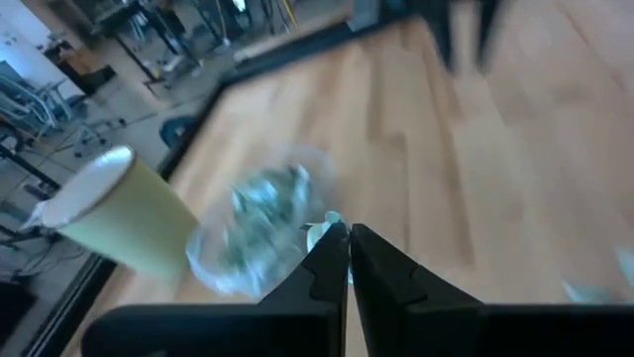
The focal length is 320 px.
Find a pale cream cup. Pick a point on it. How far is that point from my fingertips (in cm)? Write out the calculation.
Where the fingertips would meet: pixel (349, 237), depth ≈ 11.0 cm
Pale cream cup: pixel (113, 214), depth ≈ 26.9 cm
Forward = object depth − fingertip depth = 26.9 − 11.0 = 15.9 cm
Right of the fingertips ≈ -18.5 cm
Down from the fingertips ≈ 0.9 cm
Straight-line distance = √(forward² + right² + down²) = √(15.9² + (-18.5)² + 0.9²) = 24.4 cm
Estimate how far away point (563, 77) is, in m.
0.29
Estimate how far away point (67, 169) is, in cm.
319.2
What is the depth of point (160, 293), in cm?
32.8
